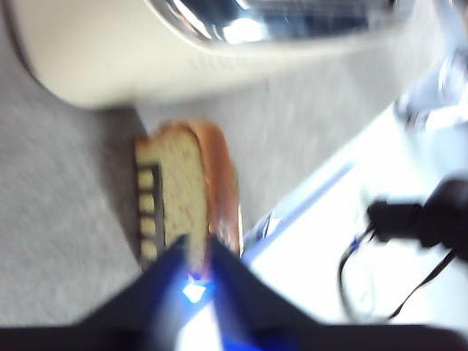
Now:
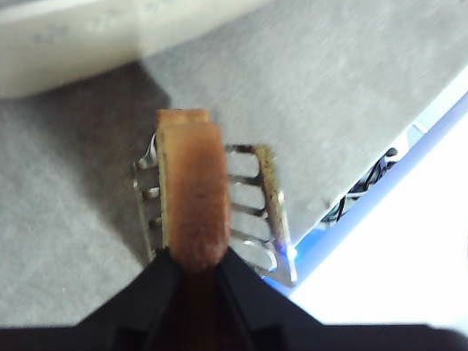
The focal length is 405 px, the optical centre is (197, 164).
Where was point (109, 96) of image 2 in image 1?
[128, 121]
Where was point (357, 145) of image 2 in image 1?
[270, 191]
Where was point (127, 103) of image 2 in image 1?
[138, 128]
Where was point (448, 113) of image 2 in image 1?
[323, 185]
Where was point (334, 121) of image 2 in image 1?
[258, 173]
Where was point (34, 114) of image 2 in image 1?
[80, 121]
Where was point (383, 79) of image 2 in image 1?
[287, 153]
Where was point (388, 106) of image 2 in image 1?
[289, 171]
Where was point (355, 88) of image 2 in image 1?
[271, 155]
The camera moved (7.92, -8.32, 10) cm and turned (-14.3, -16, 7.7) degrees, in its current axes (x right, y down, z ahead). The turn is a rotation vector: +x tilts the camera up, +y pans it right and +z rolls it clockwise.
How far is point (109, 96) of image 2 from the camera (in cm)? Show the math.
In image 1: (128, 121)
Lens distortion: small
Corrected for the turn = (128, 121) rotated by (14.3, 16, -7.7) degrees = (229, 17)
Parallax in x = 229 − 109 = 120 px
Pixels from centre = 229 − 197 = 32 px
Depth = (focal length × move right − pixels from centre × move ahead) ÷ parallax = (405 × 7.92 − 32 × 10) ÷ 120 = (3207.6 − 320) ÷ 120 = 2887.6 ÷ 120 = 24.1 cm
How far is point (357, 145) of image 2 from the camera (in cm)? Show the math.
In image 1: (270, 191)
Lens distortion: small
Corrected for the turn = (270, 191) rotated by (14.3, 16, -7.7) degrees = (396, 67)
Parallax in y = 67 − 145 = -78 px
Pixels from centre = 67 − 164 = -97 px
Depth = (focal length × move down − pixels from centre × move ahead) ÷ parallax = (405 × (-8.32) − (-97) × 10) ÷ (-78) = (-3369.6 − (-970)) ÷ (-78) = -2399.6 ÷ (-78) = 30.8 cm
